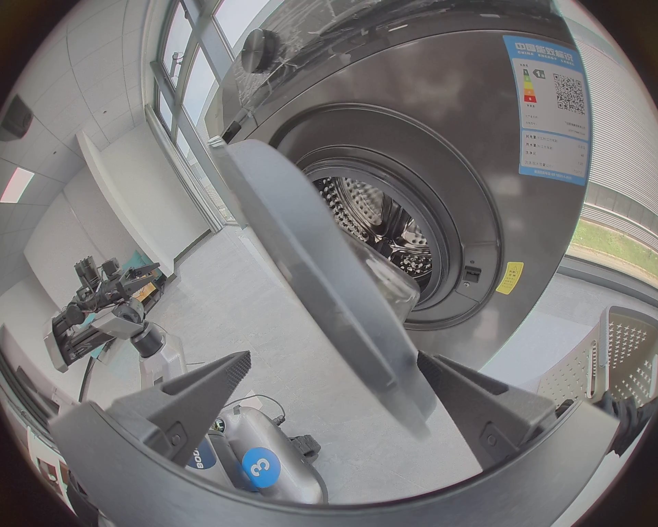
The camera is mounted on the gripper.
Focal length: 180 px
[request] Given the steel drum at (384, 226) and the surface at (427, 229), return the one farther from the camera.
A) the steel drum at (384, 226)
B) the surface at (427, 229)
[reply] A
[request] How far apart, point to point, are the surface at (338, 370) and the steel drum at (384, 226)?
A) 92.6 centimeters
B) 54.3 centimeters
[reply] B
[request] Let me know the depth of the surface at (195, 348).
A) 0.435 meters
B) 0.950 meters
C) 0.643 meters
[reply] B
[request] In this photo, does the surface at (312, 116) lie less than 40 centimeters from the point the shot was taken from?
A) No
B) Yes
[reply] B
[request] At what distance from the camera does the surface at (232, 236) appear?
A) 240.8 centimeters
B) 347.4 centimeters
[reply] A
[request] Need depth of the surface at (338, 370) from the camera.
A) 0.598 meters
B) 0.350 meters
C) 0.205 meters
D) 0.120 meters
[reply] A
